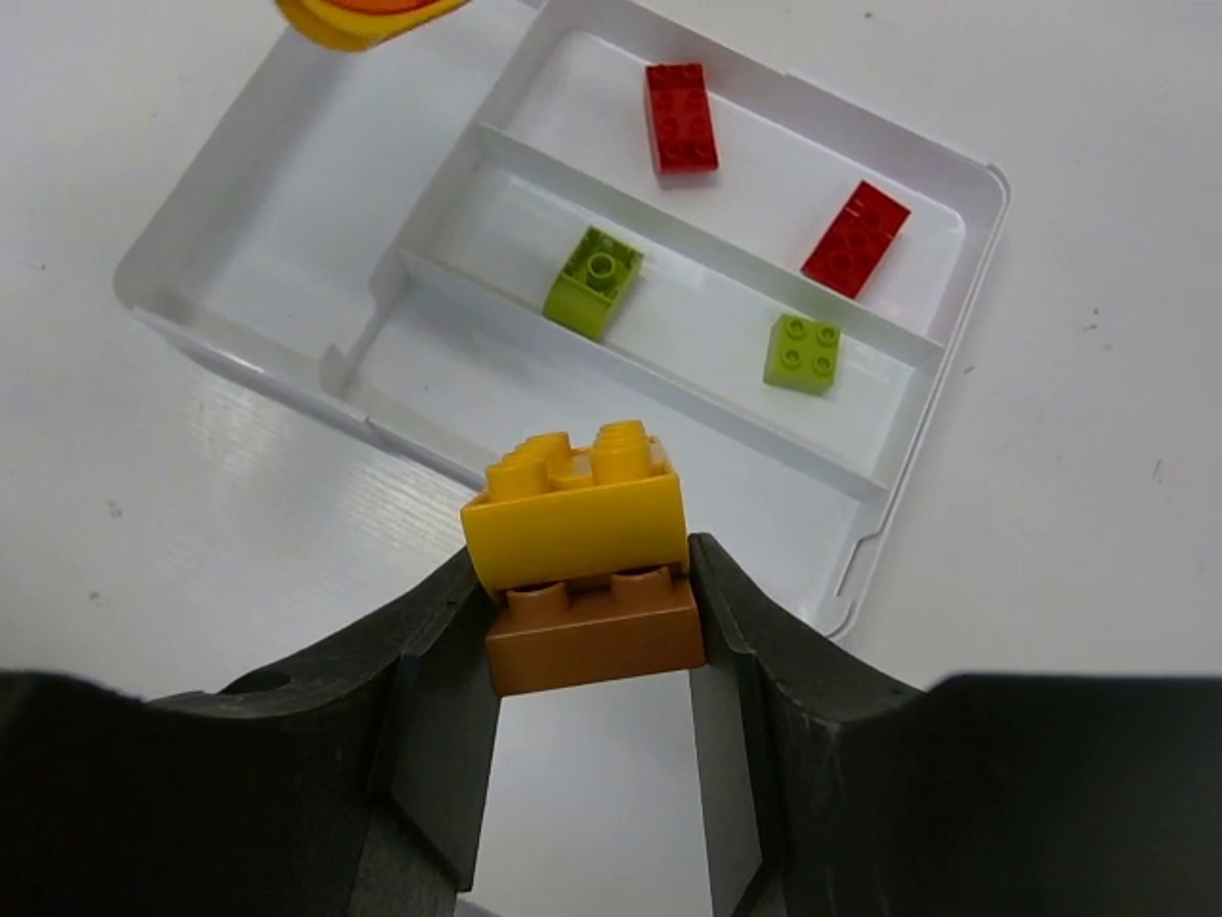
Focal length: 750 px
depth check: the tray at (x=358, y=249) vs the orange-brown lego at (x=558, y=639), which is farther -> The tray
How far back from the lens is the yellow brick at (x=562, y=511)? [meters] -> ~0.110 meters
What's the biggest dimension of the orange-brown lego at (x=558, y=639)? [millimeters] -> ~31 millimeters
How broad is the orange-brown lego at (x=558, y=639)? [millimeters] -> ~13 millimeters
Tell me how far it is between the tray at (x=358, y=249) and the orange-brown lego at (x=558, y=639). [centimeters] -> ~33.5 centimeters
